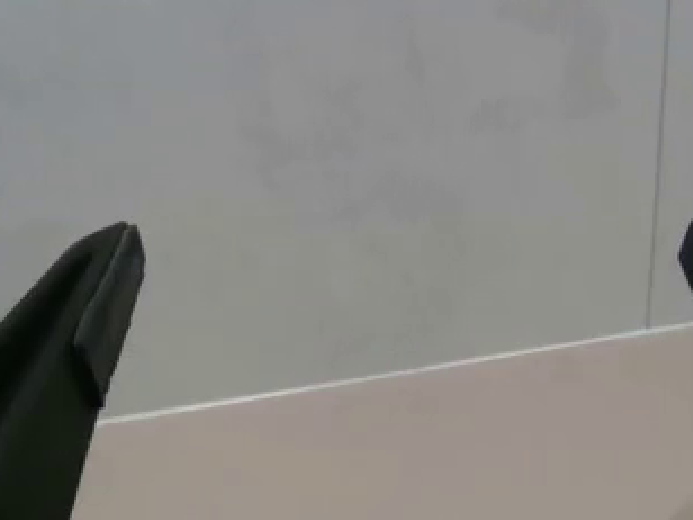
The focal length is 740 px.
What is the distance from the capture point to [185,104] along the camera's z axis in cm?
55.3

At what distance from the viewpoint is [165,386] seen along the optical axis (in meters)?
0.641

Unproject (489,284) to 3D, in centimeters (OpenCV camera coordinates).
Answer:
(12.3, 2.3, 63.6)

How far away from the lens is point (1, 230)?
57.7 cm

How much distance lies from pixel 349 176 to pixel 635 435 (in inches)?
11.75

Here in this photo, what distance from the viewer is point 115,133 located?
0.556 metres

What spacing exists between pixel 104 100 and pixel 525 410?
1.334ft

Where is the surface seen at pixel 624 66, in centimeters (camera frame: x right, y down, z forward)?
(21.3, -14.7, 57.1)

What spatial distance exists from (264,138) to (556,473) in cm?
33.0

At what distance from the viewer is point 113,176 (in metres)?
0.569

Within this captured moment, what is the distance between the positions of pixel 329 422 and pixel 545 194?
261mm

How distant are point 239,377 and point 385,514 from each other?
0.188 metres

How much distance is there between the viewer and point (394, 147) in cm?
57.9

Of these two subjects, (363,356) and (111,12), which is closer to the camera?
(111,12)

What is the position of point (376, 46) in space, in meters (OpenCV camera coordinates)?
(0.023, -0.154, 0.548)

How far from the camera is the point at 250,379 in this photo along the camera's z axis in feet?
2.126

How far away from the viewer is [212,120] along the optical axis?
559 millimetres

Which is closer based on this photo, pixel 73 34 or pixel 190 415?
pixel 73 34

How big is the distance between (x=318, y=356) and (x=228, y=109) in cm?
22.4

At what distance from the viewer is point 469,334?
65.4cm

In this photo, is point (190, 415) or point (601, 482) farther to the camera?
point (190, 415)
